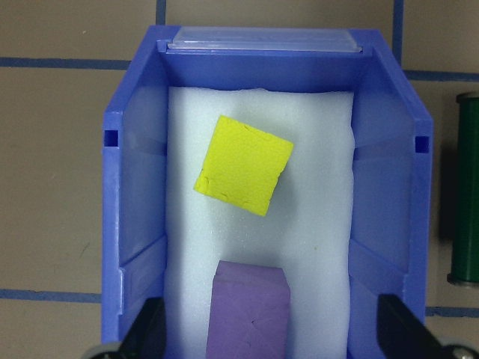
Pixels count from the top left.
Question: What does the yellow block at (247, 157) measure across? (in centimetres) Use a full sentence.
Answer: The real width of the yellow block at (247, 157) is roughly 6cm.

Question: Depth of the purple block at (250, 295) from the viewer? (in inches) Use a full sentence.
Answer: From where the picture was taken, the purple block at (250, 295) is about 10in away.

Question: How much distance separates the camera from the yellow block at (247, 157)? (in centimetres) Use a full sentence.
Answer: Looking through the camera, the yellow block at (247, 157) is about 26cm away.

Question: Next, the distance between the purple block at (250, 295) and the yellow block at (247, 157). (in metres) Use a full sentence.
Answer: The distance of the purple block at (250, 295) from the yellow block at (247, 157) is about 0.10m.

